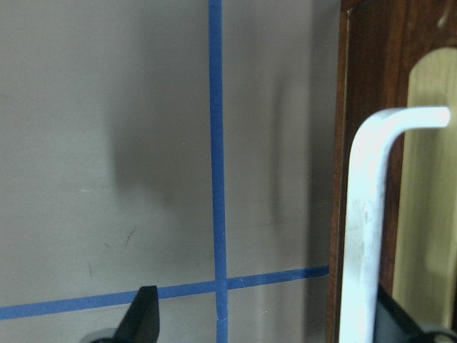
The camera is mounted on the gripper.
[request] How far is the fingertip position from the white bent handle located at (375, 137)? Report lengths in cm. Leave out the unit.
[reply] 8.9
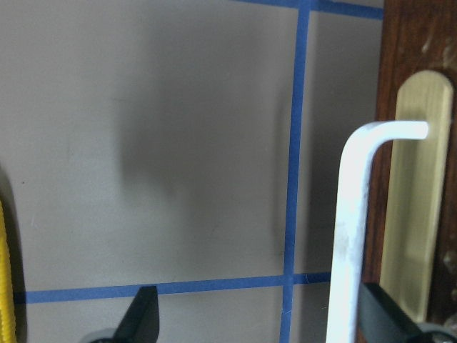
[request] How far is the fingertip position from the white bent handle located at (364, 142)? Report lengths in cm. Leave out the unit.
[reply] 8.5
